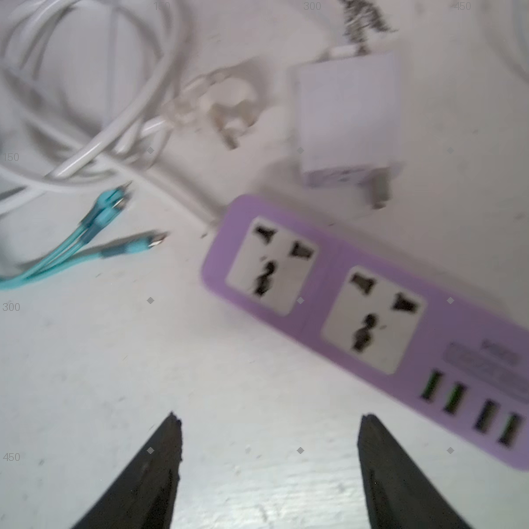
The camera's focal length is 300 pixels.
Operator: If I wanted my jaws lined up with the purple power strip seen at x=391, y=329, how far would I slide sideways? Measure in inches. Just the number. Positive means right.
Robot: +2.1
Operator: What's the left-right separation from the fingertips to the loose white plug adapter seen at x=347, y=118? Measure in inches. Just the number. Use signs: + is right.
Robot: +1.5
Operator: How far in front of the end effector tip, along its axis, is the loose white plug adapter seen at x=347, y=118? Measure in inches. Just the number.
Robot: 3.7
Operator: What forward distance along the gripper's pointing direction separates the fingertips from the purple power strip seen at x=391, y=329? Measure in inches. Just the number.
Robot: 1.5
